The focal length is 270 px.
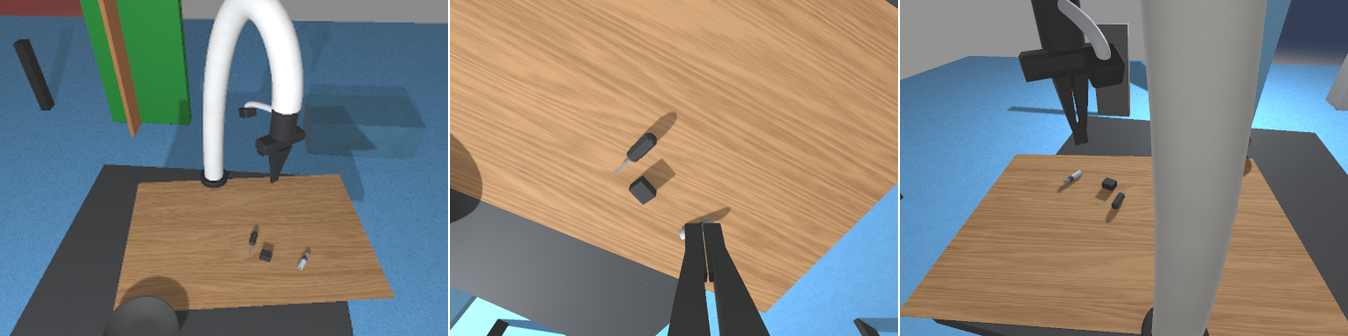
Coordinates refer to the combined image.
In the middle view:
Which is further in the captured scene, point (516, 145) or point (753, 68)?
point (516, 145)

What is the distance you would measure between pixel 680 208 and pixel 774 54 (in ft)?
0.733

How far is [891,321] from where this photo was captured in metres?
1.700

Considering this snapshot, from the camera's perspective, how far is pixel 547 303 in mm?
472

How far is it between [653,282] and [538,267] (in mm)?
190

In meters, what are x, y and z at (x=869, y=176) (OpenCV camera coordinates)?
(0.252, 0.010, 0.345)

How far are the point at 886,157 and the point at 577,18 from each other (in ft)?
1.301

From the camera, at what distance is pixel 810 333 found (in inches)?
69.93

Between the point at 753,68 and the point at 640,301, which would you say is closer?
the point at 753,68

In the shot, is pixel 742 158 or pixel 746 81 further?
pixel 742 158

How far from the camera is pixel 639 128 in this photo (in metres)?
0.327

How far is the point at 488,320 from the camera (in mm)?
1832

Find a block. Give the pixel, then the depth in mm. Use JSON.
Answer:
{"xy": [643, 190], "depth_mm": 347}

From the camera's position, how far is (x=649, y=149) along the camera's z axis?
0.321 meters

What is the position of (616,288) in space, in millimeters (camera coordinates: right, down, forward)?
(-96, 202, 450)

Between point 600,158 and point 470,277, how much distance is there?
0.333 metres

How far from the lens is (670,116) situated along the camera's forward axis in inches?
12.60

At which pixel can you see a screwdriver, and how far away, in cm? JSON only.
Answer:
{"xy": [639, 149], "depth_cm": 32.0}

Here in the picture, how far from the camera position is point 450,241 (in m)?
0.418
